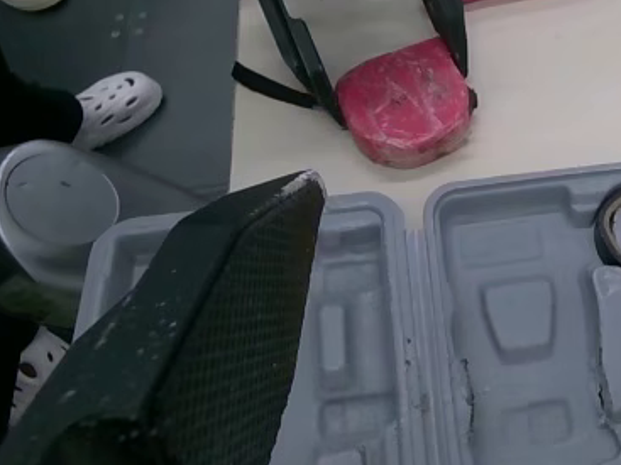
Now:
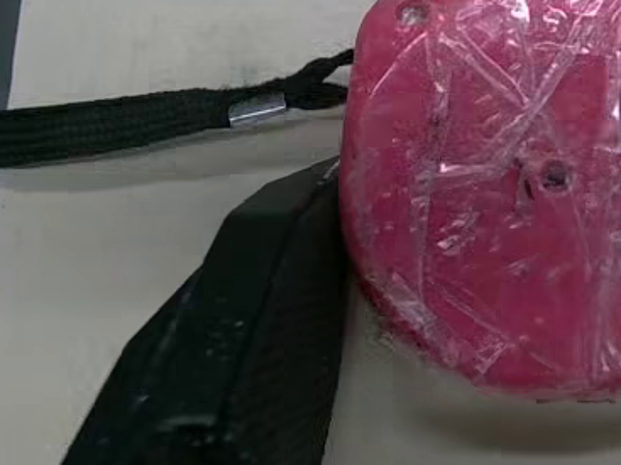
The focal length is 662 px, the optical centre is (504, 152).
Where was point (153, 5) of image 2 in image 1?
out of view
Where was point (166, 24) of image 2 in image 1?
out of view
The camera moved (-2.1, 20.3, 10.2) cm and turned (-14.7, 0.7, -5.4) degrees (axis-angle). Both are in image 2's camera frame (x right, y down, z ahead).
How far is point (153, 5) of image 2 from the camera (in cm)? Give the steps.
Match in image 1: out of view, so can't triangulate
Depth ≈ 10.3 cm
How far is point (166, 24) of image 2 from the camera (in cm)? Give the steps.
Match in image 1: out of view, so can't triangulate
Depth ≈ 10.3 cm
